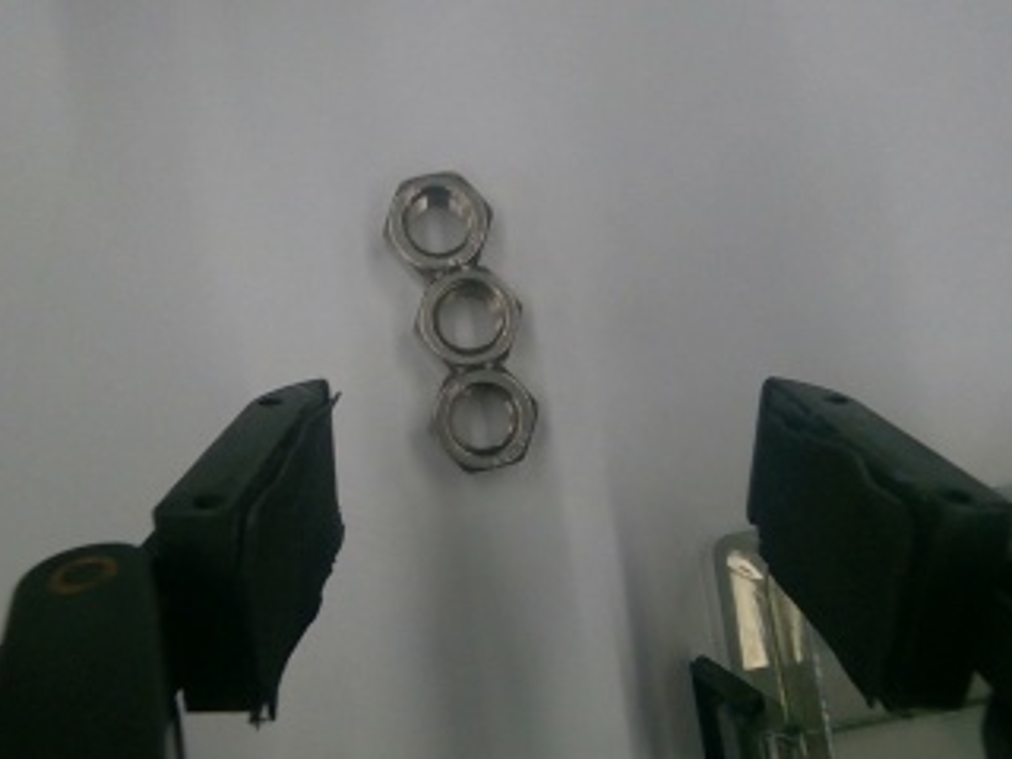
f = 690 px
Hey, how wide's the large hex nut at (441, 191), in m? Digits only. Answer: 0.020
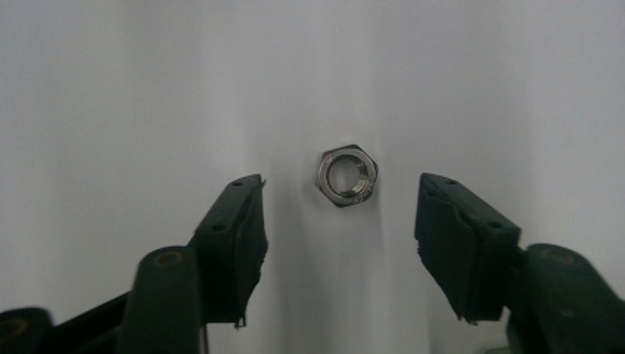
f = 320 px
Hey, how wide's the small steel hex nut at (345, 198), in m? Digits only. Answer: 0.022
